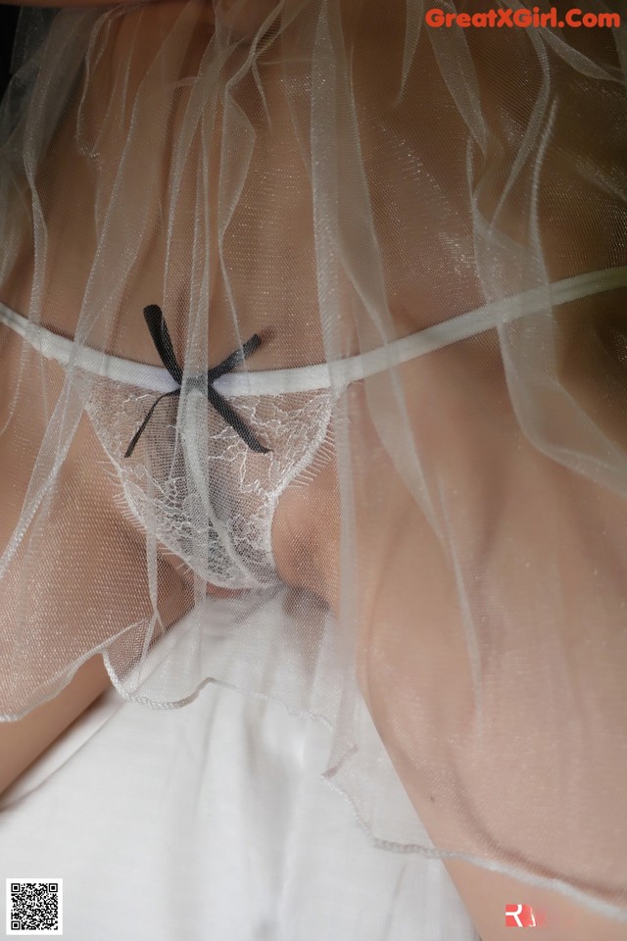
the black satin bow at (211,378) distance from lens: 452 millimetres.
